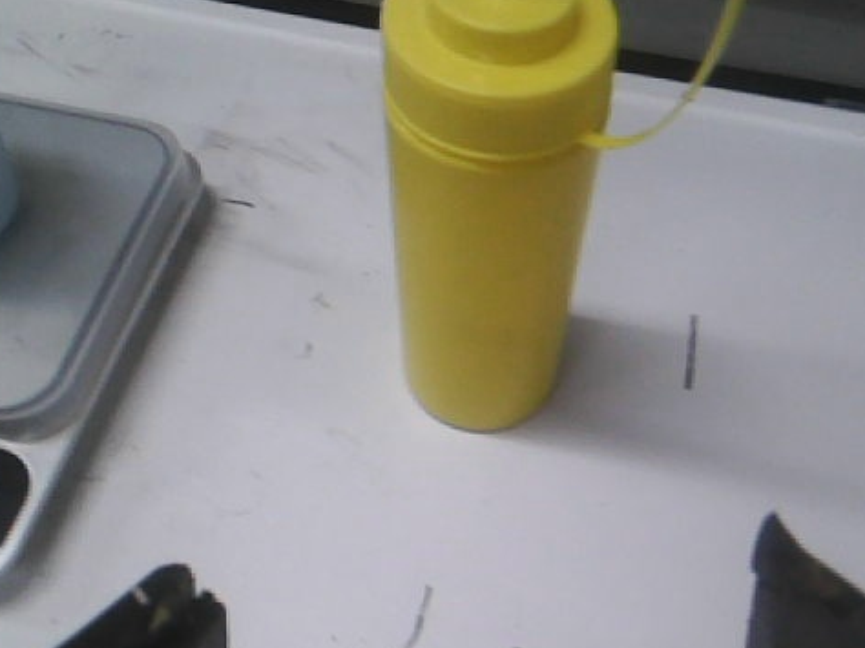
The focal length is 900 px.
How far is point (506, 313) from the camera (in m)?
0.286
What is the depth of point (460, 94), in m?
0.214
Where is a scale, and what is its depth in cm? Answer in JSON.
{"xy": [8, 334], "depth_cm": 32.4}
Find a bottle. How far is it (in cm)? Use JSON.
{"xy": [499, 46], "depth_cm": 21.2}
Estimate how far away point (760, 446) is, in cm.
35.2
